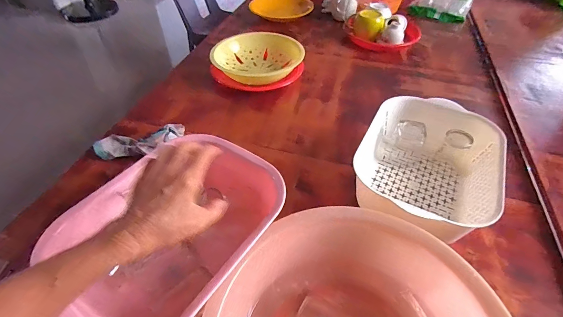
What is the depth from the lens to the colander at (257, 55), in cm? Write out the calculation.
Opposite edges: (209, 58), (304, 58)
Real size parallel to the image plane ≈ 27.6 cm
Apparent size = 304 - 209 = 95 px
Focal length ≈ 300 px
Depth = focal length * real size / apparent size = 300 * 27.6 / 95 = 87.2 cm
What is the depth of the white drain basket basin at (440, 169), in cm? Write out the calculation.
Opposite edges: (353, 168), (506, 168)
Real size parallel to the image plane ≈ 27.8 cm
Apparent size = 506 - 353 = 153 px
Depth = focal length * real size / apparent size = 300 * 27.8 / 153 = 54.5 cm
